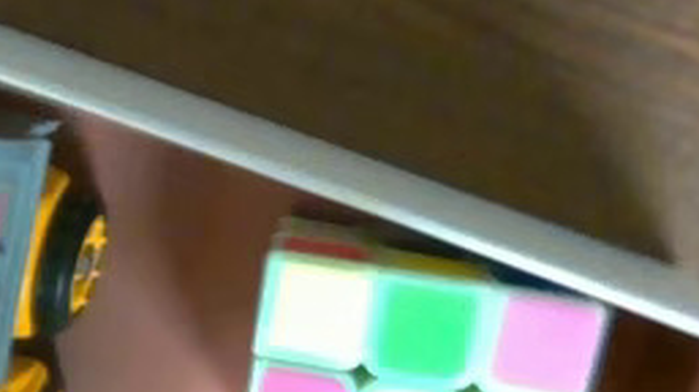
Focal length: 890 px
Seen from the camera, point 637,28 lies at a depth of 20.6 cm.
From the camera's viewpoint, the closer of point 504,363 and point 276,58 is point 504,363.
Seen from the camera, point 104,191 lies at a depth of 20.3 cm.
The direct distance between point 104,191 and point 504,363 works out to 10.1 cm.
